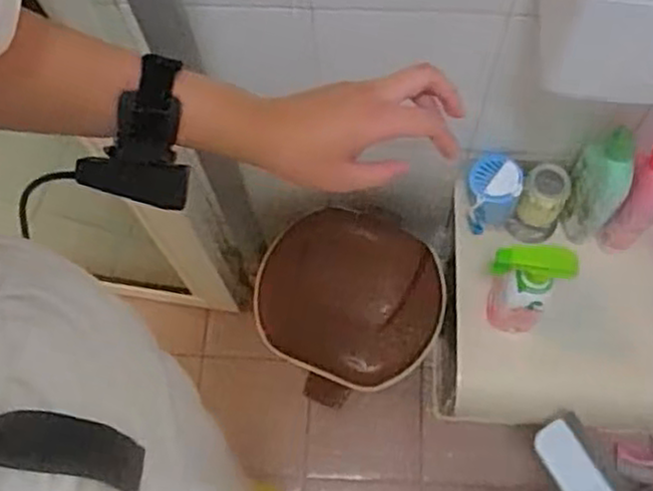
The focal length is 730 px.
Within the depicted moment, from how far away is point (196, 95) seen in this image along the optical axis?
45.1 cm

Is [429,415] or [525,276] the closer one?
[525,276]

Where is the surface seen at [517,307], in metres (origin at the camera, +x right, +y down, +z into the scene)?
(0.237, 0.077, 0.909)

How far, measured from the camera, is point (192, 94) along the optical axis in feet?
1.475

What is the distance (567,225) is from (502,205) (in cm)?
10.1

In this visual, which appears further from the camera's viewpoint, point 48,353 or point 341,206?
point 341,206

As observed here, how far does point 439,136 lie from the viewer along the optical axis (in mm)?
488

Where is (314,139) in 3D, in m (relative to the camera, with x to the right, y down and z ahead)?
(-0.008, -0.069, 0.473)

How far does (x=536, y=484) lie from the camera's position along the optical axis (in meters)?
1.242

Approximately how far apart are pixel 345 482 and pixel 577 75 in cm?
89.3

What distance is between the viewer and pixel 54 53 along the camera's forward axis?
41.2 cm

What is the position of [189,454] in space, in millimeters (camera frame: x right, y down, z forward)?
(-108, 163, 591)

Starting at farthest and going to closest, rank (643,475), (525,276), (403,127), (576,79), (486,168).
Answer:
(643,475)
(486,168)
(525,276)
(576,79)
(403,127)

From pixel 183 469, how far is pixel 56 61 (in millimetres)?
315

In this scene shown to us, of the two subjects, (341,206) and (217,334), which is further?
(217,334)

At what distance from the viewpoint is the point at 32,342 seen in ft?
1.382

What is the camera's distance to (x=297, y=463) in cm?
127.8

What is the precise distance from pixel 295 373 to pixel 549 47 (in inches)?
35.00

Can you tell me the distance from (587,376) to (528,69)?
0.416 m

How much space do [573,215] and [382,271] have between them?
0.915ft

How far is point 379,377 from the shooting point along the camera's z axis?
105.9cm

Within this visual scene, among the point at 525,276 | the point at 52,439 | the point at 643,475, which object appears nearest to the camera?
the point at 52,439

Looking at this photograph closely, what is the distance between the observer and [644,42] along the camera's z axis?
0.535m
